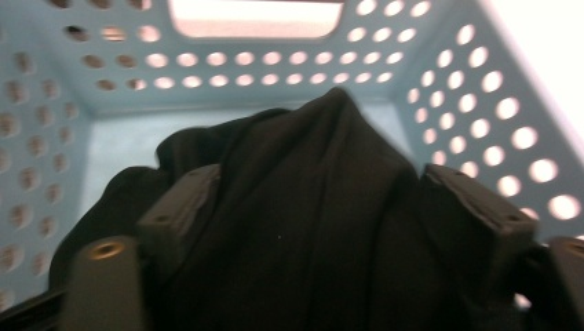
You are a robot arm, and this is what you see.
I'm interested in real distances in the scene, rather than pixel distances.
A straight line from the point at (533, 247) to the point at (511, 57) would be 96 millimetres long.
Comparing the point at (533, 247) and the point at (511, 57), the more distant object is the point at (511, 57).
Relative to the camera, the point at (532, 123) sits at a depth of 119 millimetres.
